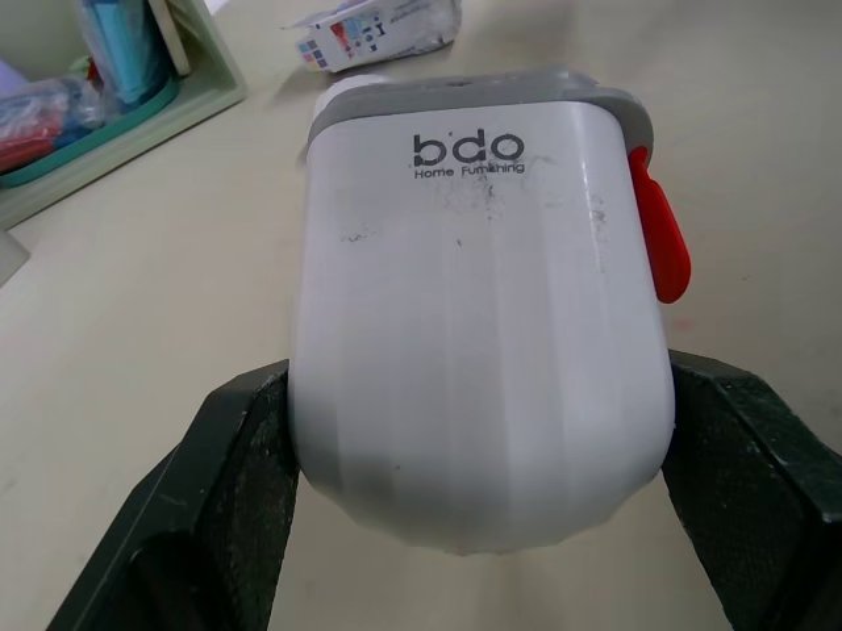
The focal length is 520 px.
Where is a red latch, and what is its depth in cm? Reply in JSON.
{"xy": [665, 242], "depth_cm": 9.7}
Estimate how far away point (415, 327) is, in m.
0.076
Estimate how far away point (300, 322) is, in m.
0.086
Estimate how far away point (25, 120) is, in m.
0.459
